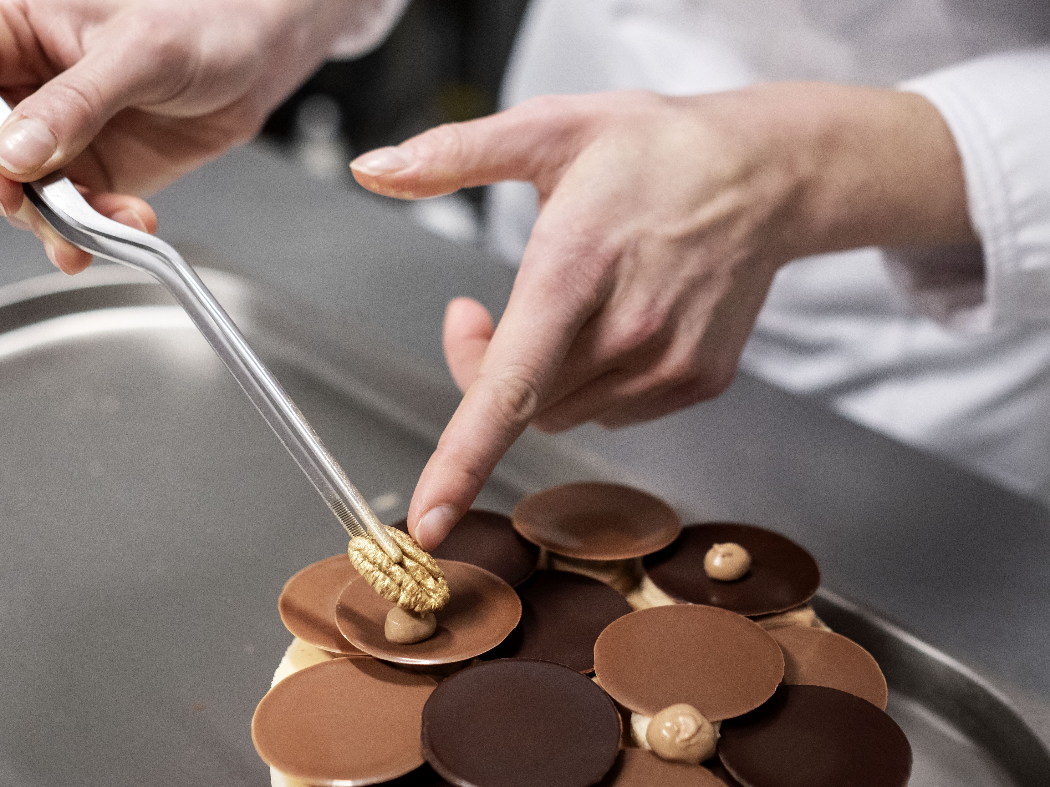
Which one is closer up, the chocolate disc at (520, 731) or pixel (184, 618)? The chocolate disc at (520, 731) is nearer the lens.
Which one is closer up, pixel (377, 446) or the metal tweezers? The metal tweezers is nearer the lens.
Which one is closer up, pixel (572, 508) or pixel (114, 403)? Pixel (572, 508) is nearer the lens.
